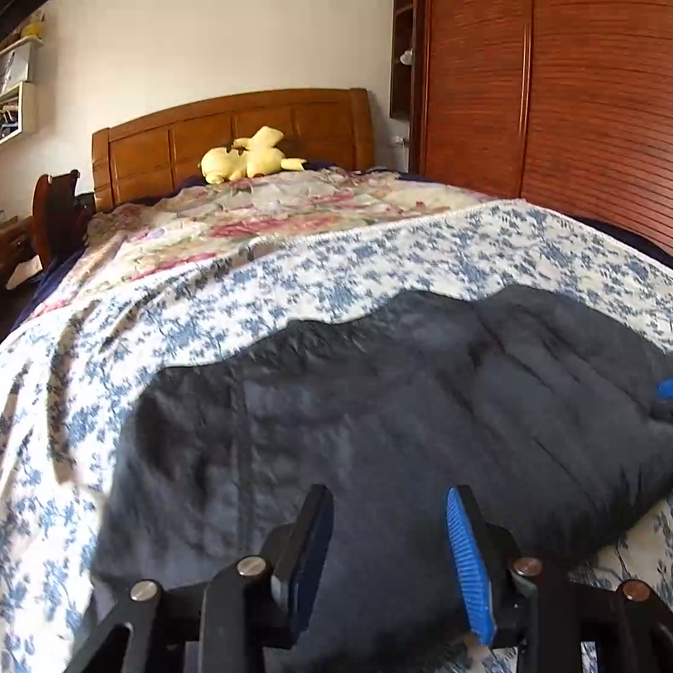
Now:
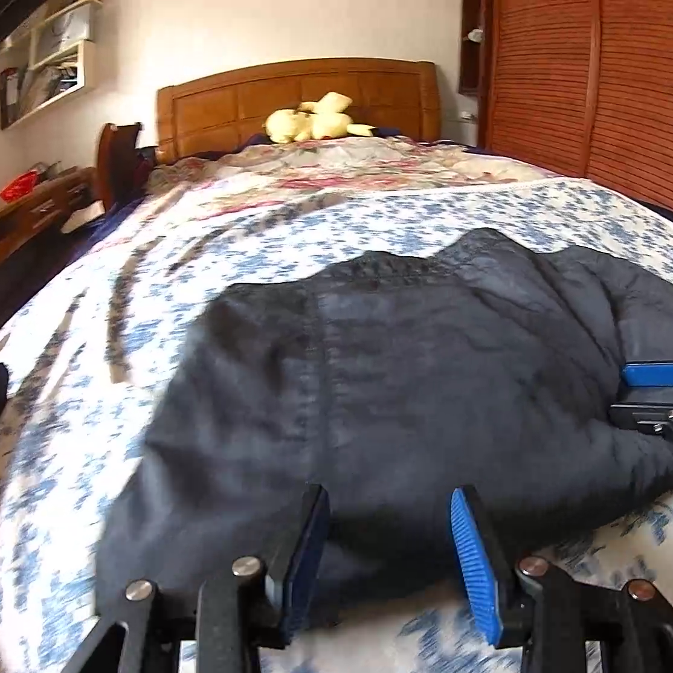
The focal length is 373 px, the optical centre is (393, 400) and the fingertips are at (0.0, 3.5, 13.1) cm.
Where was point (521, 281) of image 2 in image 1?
[451, 337]
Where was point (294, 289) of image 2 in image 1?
[221, 373]
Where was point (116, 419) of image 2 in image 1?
[67, 523]
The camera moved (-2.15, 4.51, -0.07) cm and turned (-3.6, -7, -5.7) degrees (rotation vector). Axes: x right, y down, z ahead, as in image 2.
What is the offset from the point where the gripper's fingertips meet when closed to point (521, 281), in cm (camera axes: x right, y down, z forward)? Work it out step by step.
In image 1: (451, 337)
Lens distortion: too large to triangulate
Depth ≈ 28.4 cm
Right of the camera ≈ 10.6 cm
Down from the camera ≈ -9.8 cm
Offset = (right, down, depth) − fingertips = (10.6, -9.8, 28.4) − (0.0, 3.5, 13.1) = (10.6, -13.3, 15.3) cm
Is that point where the fingertips would close? no
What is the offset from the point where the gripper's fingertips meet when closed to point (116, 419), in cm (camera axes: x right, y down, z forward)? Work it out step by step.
In image 1: (67, 523)
Lens distortion: too large to triangulate
Depth ≈ 23.3 cm
Right of the camera ≈ -21.8 cm
Down from the camera ≈ 1.5 cm
Offset = (right, down, depth) − fingertips = (-21.8, 1.5, 23.3) − (0.0, 3.5, 13.1) = (-21.8, -2.0, 10.2) cm
Is that point where the fingertips would close? no
